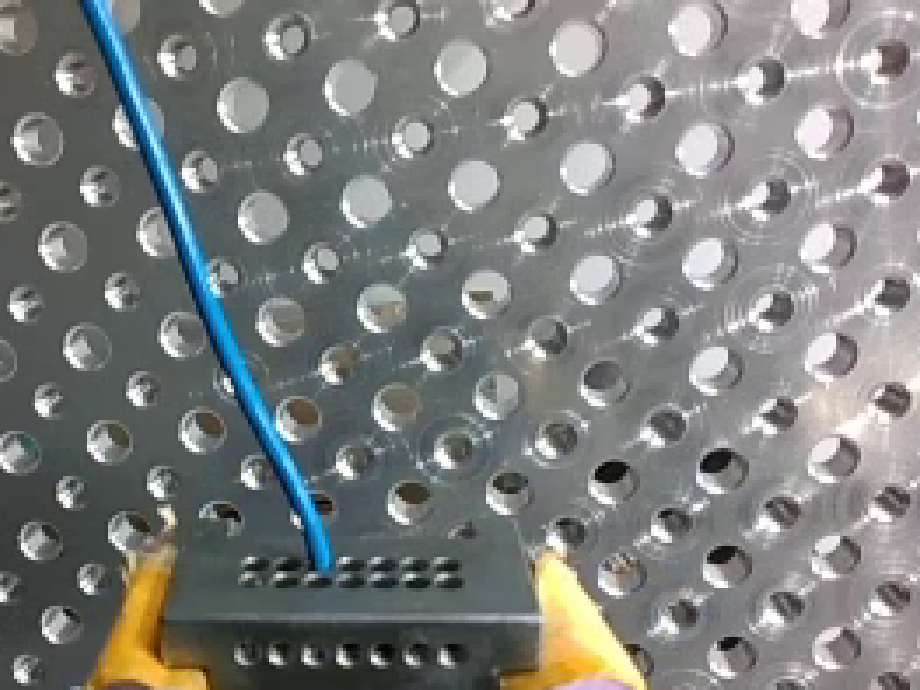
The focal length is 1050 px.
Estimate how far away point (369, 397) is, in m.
0.208
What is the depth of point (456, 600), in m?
0.115
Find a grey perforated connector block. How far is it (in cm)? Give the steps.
Pixel: (397, 628)
Endpoints: (166, 618), (536, 618)
Apparent size = 536 - 166 = 370 px
Actual size ≈ 4.0 cm
Distance from the camera = focal length · actual size / apparent size = 1050 · 4.0 / 370 = 11.4 cm
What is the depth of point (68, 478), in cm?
22.1
